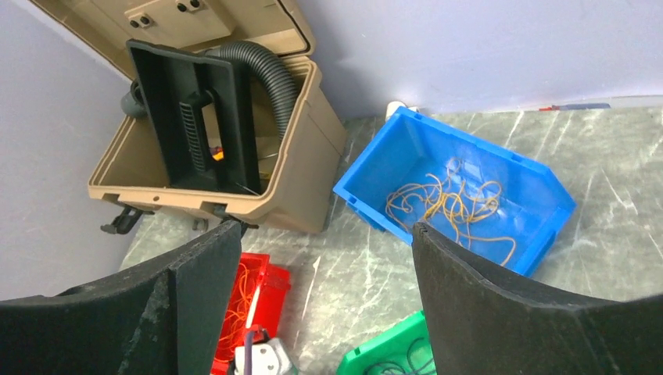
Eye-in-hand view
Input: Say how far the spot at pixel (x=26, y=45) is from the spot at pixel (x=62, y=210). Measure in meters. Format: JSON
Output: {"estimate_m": 0.324}
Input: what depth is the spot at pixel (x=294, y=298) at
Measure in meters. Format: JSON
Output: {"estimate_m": 0.538}
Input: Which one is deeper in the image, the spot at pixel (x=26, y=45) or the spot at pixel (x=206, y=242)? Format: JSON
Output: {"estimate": "spot at pixel (x=26, y=45)"}
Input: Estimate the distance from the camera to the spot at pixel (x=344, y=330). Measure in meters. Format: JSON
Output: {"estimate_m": 0.481}
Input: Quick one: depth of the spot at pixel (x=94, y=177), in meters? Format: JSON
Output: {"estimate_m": 0.628}
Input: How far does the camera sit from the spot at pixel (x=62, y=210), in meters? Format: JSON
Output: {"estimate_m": 0.698}
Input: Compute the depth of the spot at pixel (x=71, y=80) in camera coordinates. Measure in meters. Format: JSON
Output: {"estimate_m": 0.702}
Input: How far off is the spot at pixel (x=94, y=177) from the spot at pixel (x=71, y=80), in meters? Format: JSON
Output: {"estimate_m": 0.242}
